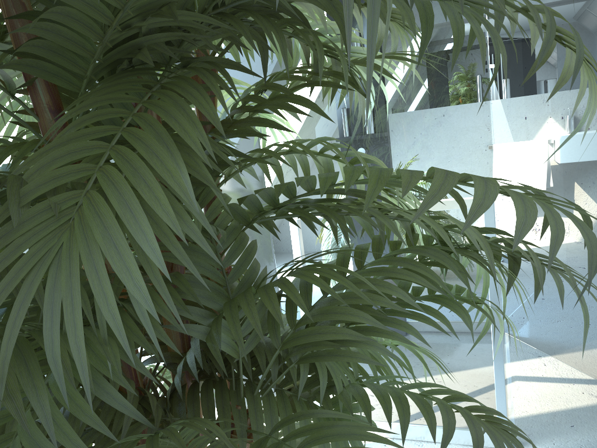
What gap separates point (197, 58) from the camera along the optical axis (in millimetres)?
546

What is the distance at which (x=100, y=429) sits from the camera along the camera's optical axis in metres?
0.38

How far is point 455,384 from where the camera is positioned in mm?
1734

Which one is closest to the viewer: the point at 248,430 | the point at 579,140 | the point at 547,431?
the point at 248,430

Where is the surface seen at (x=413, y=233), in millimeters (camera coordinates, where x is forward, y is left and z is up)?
(670, -148, -12)

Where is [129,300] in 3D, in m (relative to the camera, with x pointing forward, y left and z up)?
(0.49, 0.16, -0.07)

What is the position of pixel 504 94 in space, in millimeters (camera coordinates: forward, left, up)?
(2355, -936, 588)

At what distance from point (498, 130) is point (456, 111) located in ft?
3.22

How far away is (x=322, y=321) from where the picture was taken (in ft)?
1.89

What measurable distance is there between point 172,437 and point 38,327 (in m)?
0.15

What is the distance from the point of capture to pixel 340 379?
22.8 inches

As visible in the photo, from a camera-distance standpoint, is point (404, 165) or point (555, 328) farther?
point (555, 328)

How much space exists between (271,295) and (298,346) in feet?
0.46

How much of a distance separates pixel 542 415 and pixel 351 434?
5.68ft

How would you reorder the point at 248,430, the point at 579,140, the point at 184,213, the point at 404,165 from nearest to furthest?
the point at 184,213 → the point at 248,430 → the point at 404,165 → the point at 579,140

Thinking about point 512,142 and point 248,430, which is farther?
point 512,142

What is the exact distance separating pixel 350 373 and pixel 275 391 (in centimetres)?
9

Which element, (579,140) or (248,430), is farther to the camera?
(579,140)

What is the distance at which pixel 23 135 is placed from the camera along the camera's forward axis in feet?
2.06

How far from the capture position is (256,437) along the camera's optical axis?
1.71 feet

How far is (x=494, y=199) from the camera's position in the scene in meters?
0.33

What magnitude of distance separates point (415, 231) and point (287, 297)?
1.17 metres

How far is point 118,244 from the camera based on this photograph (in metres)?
0.31
